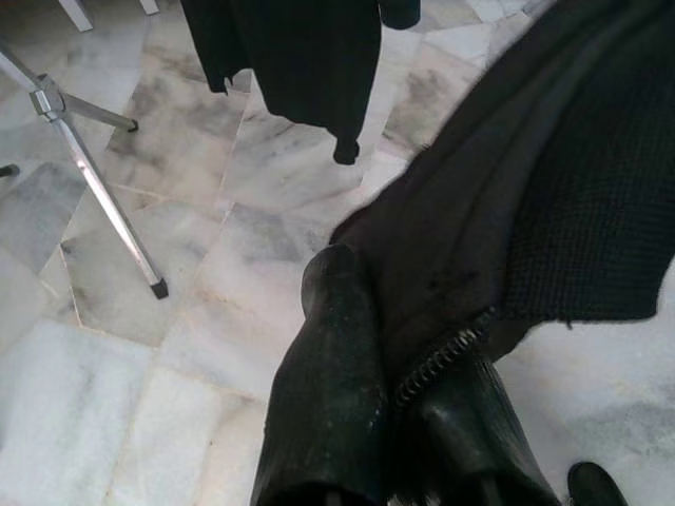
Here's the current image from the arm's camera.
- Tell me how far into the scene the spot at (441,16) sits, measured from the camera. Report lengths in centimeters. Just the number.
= 107.5
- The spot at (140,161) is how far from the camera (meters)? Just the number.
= 0.910
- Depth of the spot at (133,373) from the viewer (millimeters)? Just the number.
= 719
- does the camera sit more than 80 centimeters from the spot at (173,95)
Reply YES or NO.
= YES
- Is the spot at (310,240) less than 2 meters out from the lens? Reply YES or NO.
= YES
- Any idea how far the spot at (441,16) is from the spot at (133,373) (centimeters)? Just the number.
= 107.7
